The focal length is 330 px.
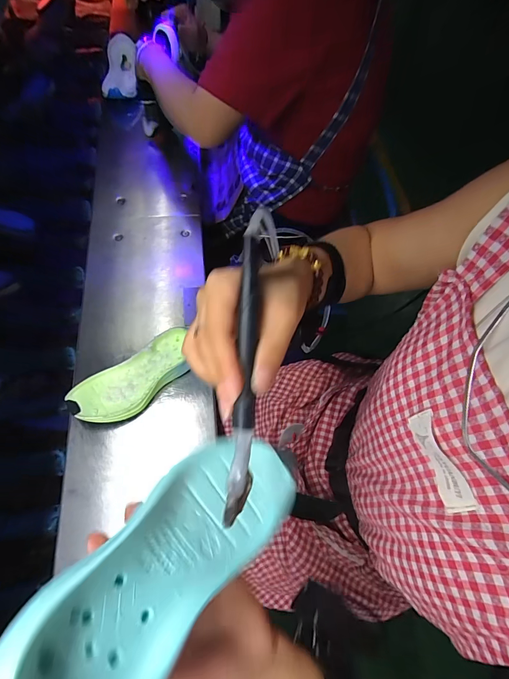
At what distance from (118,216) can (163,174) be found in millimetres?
196

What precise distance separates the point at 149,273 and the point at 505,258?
1.986 feet

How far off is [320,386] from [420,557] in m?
0.30

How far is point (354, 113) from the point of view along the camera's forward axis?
0.67 meters

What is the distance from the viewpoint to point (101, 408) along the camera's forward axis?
51.6cm

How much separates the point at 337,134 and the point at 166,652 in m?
0.81

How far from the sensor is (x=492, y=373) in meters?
0.20

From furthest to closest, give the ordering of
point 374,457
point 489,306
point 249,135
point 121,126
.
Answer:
point 121,126 → point 249,135 → point 374,457 → point 489,306

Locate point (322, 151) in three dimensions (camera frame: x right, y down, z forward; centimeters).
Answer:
(14.2, -39.9, 72.2)

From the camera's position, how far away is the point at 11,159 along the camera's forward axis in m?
0.89

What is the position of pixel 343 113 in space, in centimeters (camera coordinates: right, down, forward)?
(16.9, -43.6, 65.9)

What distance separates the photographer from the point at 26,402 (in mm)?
598

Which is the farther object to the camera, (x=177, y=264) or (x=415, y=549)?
(x=177, y=264)

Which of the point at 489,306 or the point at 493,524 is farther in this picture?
the point at 489,306

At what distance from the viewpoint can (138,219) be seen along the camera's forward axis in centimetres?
73.2

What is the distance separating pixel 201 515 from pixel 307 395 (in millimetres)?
328

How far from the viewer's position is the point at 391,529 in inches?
10.64

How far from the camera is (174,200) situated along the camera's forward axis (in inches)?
30.46

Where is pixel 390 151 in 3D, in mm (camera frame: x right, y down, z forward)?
(309, -428, 778)

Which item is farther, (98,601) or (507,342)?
(507,342)

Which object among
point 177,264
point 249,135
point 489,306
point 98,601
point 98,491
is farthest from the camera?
point 249,135

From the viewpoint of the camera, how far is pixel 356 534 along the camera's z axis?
15.11 inches

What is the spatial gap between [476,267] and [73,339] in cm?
69.0
